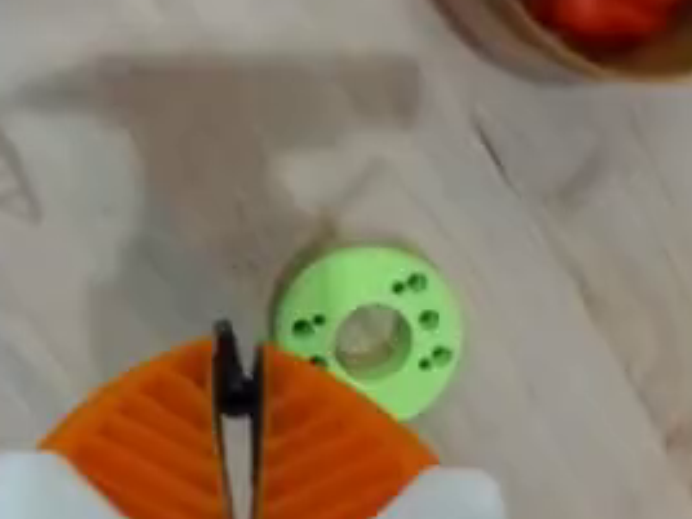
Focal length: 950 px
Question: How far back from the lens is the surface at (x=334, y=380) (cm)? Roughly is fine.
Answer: Approximately 18 cm.

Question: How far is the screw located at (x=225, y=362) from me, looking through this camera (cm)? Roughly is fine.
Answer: Approximately 19 cm.

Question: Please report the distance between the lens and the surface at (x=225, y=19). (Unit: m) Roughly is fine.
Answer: Approximately 0.43 m.

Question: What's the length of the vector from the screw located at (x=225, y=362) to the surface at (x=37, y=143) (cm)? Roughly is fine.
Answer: Approximately 27 cm.

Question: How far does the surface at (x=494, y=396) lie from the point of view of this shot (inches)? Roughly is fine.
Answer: Approximately 19 in.

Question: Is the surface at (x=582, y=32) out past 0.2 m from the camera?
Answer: Yes.

